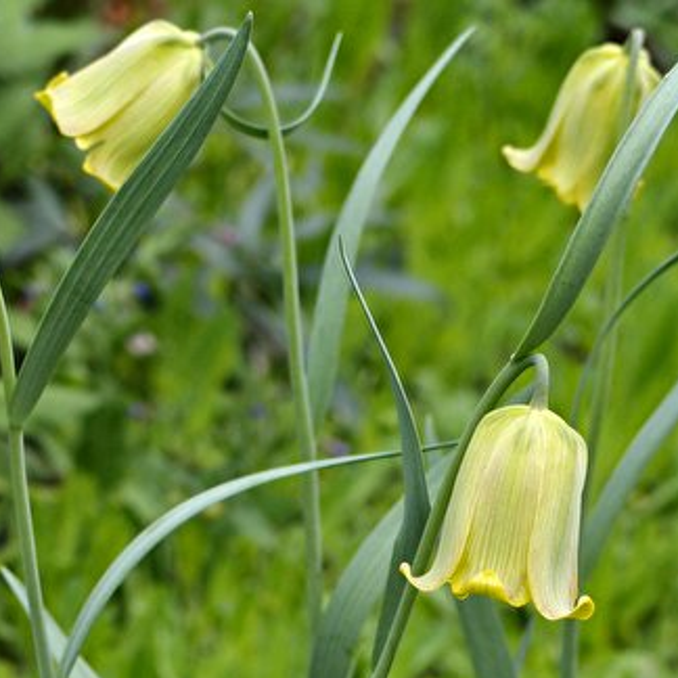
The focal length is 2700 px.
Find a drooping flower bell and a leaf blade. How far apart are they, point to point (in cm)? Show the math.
Drooping flower bell: pixel (515, 515), depth ≈ 42.2 cm
Leaf blade: pixel (124, 224), depth ≈ 44.3 cm
Difference across the image ≈ 7.9 cm
Depth difference = 44.3 − 42.2 = 2.1 cm
Total distance = √(difference across the image² + depth difference²) = √(7.9² + 2.1²) = 8.2 cm
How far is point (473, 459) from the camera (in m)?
0.427
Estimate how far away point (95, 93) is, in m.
0.476
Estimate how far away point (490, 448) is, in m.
0.425
